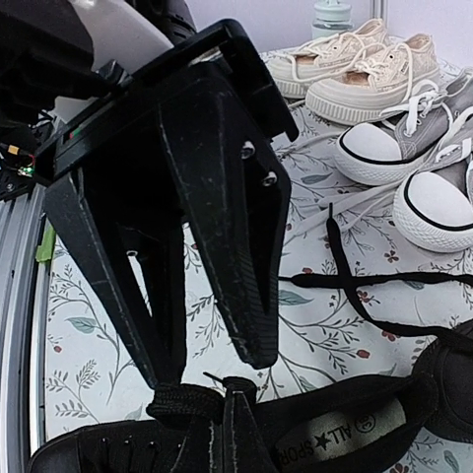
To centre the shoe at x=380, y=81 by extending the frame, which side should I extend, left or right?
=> right
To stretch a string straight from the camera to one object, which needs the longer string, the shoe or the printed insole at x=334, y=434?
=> the shoe
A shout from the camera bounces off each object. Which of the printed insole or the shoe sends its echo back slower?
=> the shoe
